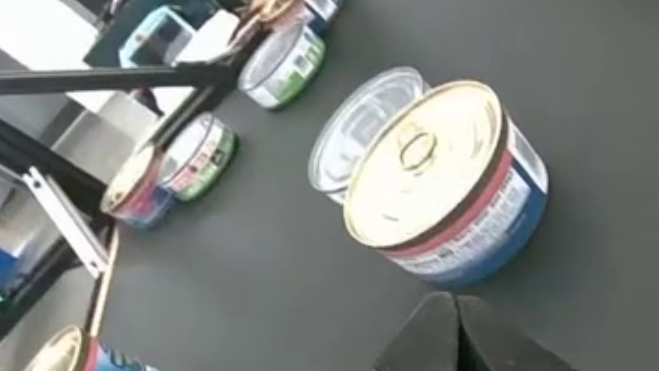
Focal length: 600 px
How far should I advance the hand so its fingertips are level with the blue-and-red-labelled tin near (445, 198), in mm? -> The blue-and-red-labelled tin near (445, 198) is 123 millimeters ahead.
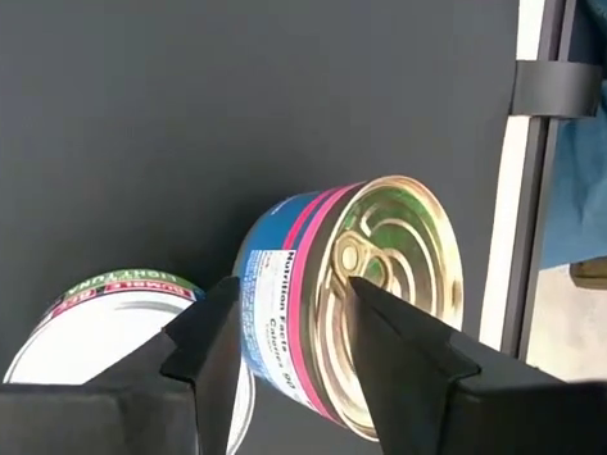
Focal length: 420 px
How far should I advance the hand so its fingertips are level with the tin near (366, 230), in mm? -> The tin near (366, 230) is 34 millimeters ahead.
